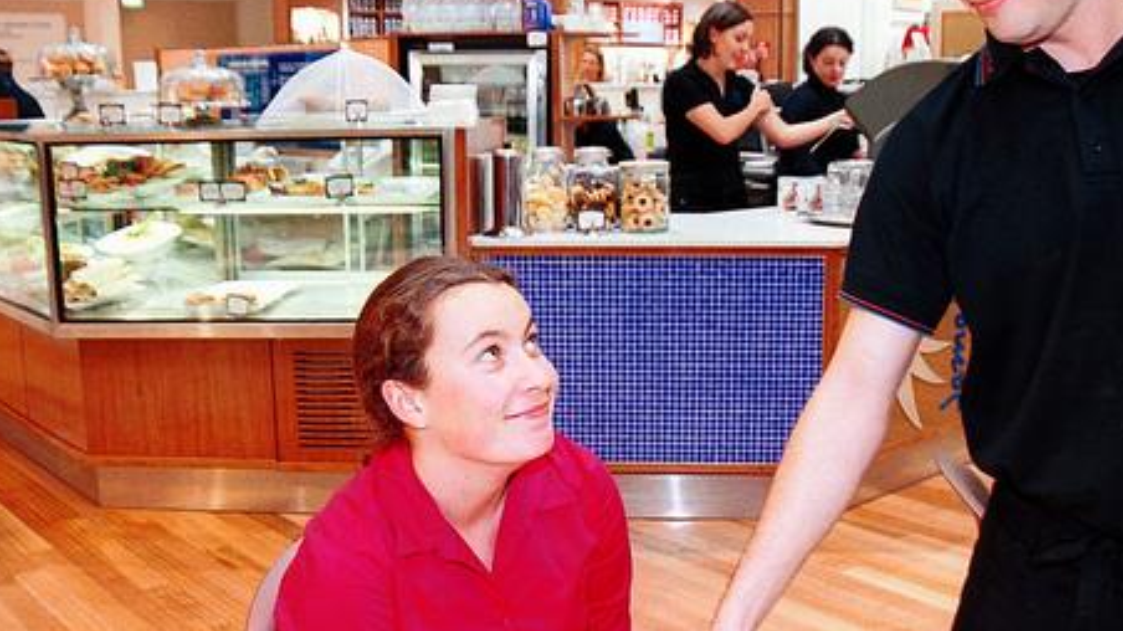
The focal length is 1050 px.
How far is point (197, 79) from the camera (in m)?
3.877
